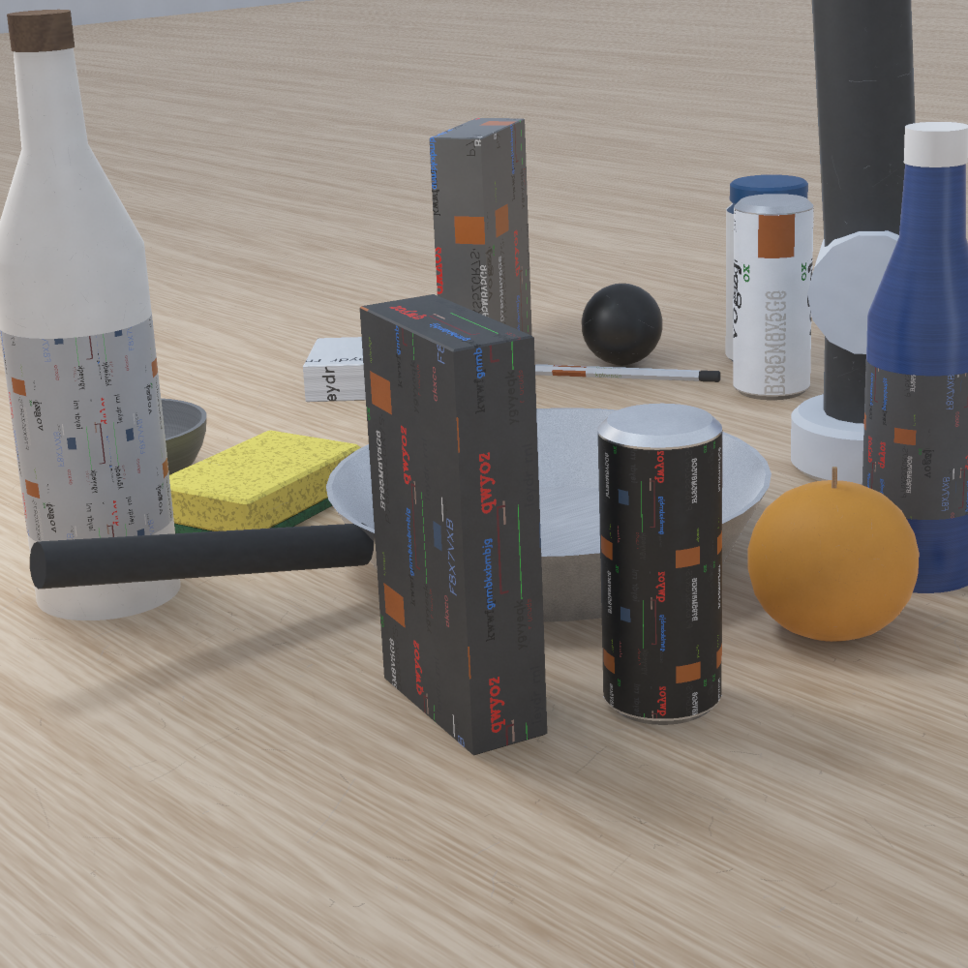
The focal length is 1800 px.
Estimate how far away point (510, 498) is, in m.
0.741
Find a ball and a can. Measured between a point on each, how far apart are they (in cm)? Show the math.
Ball: pixel (621, 323), depth ≈ 129.6 cm
Can: pixel (772, 295), depth ≈ 120.5 cm
Offset across the image ≈ 9.5 cm
Depth offset = 129.6 - 120.5 = 9.1 cm
Straight-line distance = sqrt(offset across the image^2 + depth offset^2) = sqrt(9.5^2 + 9.1^2) = 13.2 cm
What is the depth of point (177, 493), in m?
1.026
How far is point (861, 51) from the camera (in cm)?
99.4
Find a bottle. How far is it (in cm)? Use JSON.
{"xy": [924, 359], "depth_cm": 87.3}
